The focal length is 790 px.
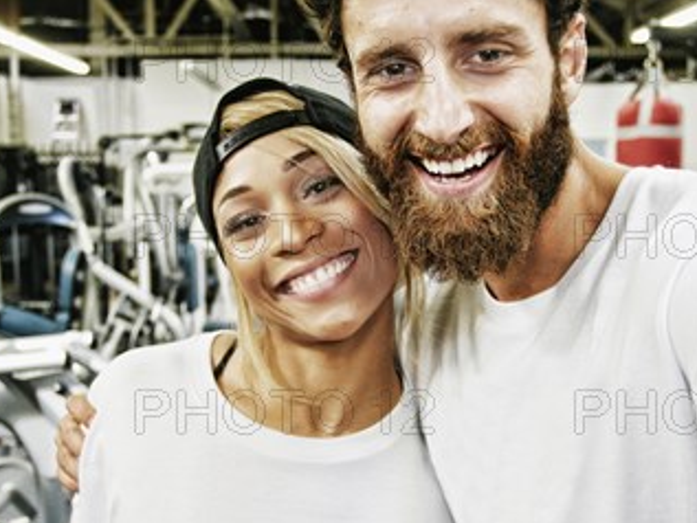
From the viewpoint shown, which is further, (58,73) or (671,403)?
(58,73)

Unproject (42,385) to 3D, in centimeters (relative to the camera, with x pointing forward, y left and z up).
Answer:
(251, 97, -40)

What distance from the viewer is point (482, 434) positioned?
1.02 m

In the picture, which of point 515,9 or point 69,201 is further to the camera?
point 69,201

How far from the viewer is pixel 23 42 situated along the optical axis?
6695 millimetres

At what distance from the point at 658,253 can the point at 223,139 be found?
608 mm

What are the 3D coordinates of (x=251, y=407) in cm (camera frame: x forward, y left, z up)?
(118, 14, -22)

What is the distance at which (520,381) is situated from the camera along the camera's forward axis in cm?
100

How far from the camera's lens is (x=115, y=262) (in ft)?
19.7

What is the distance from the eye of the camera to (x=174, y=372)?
1.22m

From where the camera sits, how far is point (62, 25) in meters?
10.7

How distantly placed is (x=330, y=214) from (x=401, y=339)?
242 millimetres

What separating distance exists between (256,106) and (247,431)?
1.54 ft

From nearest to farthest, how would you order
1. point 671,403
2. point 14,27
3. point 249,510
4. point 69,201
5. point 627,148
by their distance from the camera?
1. point 671,403
2. point 249,510
3. point 627,148
4. point 69,201
5. point 14,27

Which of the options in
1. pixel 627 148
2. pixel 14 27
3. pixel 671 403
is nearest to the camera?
pixel 671 403

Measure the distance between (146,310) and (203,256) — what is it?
68cm

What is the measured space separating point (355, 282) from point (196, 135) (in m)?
5.16

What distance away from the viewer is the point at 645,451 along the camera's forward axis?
2.95ft

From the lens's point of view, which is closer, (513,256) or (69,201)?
(513,256)

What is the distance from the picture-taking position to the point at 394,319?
4.10ft

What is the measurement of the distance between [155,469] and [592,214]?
710 millimetres

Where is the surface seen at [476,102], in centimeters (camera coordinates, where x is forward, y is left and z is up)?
(102, -16, 20)

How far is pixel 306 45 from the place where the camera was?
27.9 feet
